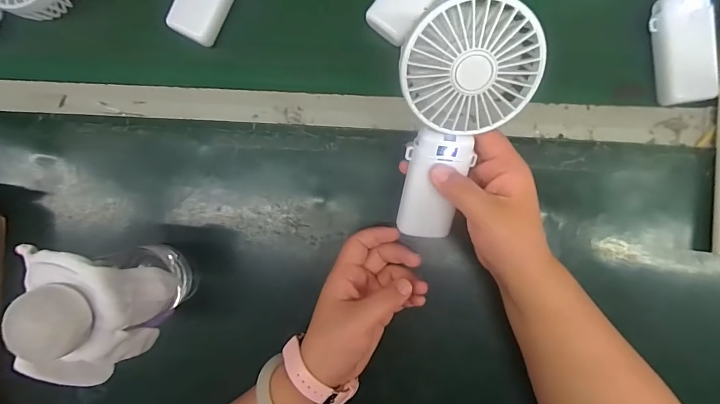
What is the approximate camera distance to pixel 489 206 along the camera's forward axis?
0.904ft

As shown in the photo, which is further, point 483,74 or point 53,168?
point 53,168

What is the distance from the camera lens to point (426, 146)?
0.291 meters

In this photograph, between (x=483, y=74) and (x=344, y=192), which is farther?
(x=344, y=192)

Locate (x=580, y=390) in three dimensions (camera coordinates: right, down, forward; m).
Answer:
(0.157, 0.135, 0.291)

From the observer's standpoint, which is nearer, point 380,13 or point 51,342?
point 51,342

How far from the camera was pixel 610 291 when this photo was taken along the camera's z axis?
367 millimetres

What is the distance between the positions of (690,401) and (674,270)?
11.8cm

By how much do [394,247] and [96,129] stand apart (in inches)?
11.77

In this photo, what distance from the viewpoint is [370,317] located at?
1.014 feet

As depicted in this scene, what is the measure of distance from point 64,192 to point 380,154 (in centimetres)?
29.4

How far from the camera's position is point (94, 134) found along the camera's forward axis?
377 mm

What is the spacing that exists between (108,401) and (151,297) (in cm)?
18.4

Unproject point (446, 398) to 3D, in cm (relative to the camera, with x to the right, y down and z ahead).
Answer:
(7.9, 18.1, 37.4)

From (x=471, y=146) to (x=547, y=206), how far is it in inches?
5.02

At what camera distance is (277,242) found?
37.8 cm

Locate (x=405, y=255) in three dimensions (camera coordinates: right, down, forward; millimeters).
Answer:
(39, 46, 343)

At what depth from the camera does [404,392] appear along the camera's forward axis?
0.372m

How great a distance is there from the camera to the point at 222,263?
39.1 centimetres

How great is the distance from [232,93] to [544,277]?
309 millimetres

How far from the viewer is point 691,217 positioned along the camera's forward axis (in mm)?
363
